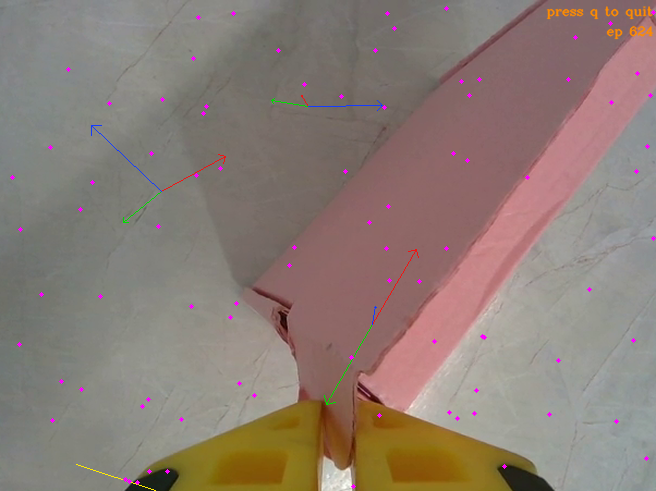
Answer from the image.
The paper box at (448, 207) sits 8.8 centimetres from the camera.
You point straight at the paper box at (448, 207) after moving 2.3 centimetres right and 4.4 centimetres up.
